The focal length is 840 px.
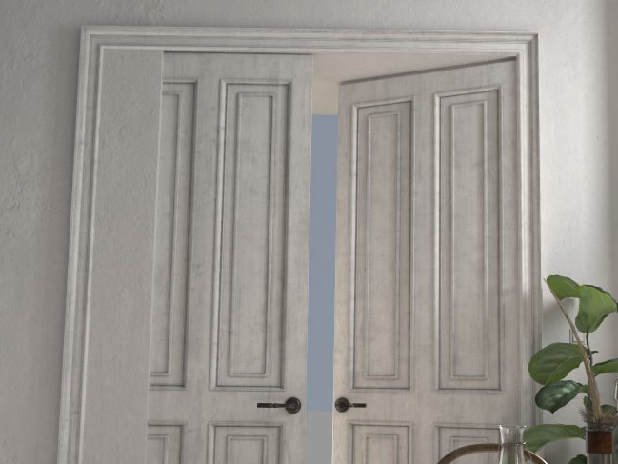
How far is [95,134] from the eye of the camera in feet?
14.7

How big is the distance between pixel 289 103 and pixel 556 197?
57.9 inches

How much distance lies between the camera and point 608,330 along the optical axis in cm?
414

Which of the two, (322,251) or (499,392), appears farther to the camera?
(322,251)

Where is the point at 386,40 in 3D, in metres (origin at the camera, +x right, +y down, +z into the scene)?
(0.41, -1.00, 4.49)

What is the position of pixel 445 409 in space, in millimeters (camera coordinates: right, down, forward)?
(703, 915, 4281)

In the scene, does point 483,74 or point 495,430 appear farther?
point 483,74

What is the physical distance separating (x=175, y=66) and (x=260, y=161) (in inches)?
26.6

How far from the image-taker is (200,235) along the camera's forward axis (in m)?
4.39

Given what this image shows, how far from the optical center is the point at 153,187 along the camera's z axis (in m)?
4.44

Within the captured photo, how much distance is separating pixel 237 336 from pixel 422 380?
0.99m

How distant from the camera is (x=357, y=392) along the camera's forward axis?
4519 millimetres

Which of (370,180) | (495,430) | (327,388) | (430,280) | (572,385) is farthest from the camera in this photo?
(327,388)

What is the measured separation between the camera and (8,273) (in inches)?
173

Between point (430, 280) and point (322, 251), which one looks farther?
point (322, 251)

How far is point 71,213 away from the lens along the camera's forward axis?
438 centimetres

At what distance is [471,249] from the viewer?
14.4 ft

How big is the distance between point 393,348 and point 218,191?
1.24m

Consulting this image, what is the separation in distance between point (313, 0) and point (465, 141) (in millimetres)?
1091

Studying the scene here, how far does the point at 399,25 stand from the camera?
14.8ft

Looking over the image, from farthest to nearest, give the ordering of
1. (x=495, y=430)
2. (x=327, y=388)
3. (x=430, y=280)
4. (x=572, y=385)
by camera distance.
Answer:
(x=327, y=388) > (x=430, y=280) > (x=495, y=430) > (x=572, y=385)

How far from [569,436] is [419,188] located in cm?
155

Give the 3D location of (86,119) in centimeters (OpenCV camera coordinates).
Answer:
(-114, -57, 452)
